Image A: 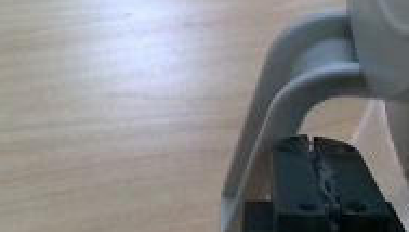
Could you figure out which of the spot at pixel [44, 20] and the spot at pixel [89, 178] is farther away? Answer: My answer is the spot at pixel [44, 20].
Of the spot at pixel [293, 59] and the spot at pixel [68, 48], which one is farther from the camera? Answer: The farther one is the spot at pixel [68, 48].
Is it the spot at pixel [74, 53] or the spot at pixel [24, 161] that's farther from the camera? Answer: The farther one is the spot at pixel [74, 53].
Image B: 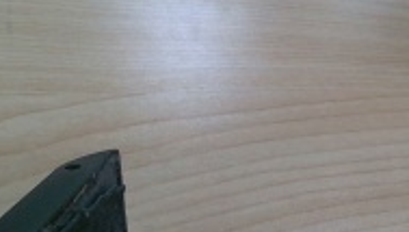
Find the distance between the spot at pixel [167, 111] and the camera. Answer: Looks like 168 millimetres.
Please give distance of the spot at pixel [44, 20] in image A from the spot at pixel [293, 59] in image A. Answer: 164 millimetres
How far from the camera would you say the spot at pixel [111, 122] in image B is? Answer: It's roughly 160 millimetres from the lens.
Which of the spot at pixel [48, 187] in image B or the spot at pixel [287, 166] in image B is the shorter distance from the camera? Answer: The spot at pixel [48, 187] in image B.
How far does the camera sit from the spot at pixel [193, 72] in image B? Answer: About 184 millimetres.
